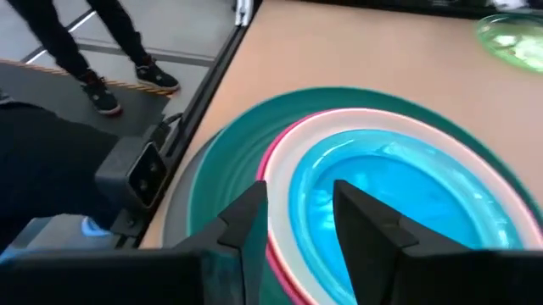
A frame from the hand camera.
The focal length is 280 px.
**Question:** The magenta plate at [273, 169] is how far from the surface at [446, 17]? Reply in plain English.
**Answer:** The estimated distance from the magenta plate at [273, 169] to the surface at [446, 17] is 47.4 centimetres.

**Question:** Identify whichever of the surface at [301, 269] and the magenta plate at [273, 169] lies farther from the camera. Reply in plain English.
**Answer:** Of the two, the surface at [301, 269] and the magenta plate at [273, 169], the farther is the magenta plate at [273, 169].

**Question:** how far is it the surface at [318, 63] to the surface at [13, 53]
Reply in plain English.
**Answer:** The straight-line distance between the surface at [318, 63] and the surface at [13, 53] is 242.5 centimetres.

**Question:** I'm wondering how far the surface at [301, 269] is from the surface at [341, 192]. Reply in plain English.
**Answer:** Between the surface at [341, 192] and the surface at [301, 269], the distance is 8.1 centimetres.

